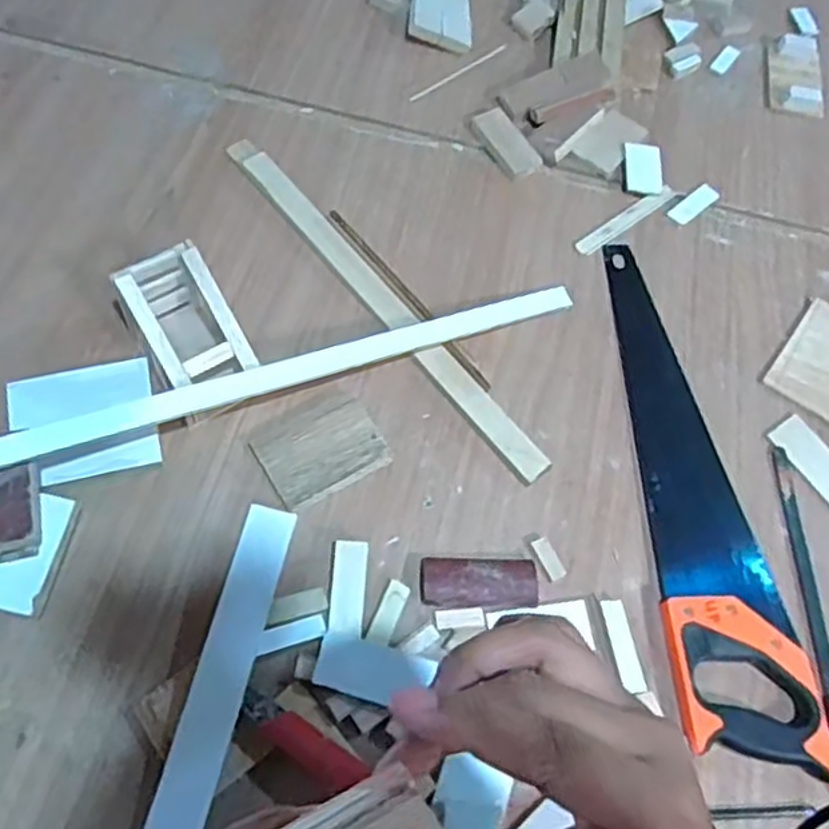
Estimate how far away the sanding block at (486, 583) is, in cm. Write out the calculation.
Edge pixels: (419, 582), (538, 582)
Real size: about 10.3 cm
Size in pixels = 538 - 419 = 119 px
Focal length: about 800 px
Depth = focal length * real size / size in pixels = 800 * 10.3 / 119 = 69.2 cm
